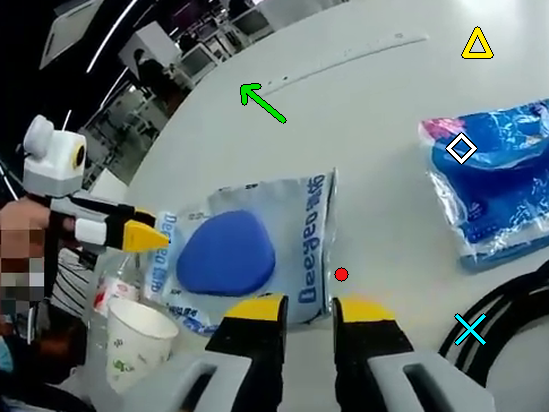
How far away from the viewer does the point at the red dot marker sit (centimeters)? 13.7
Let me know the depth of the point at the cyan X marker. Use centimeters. 7.6
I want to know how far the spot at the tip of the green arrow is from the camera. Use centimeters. 45.8
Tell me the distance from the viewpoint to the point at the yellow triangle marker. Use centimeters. 16.3
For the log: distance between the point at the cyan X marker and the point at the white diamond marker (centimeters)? 11.0
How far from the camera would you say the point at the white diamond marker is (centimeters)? 11.4
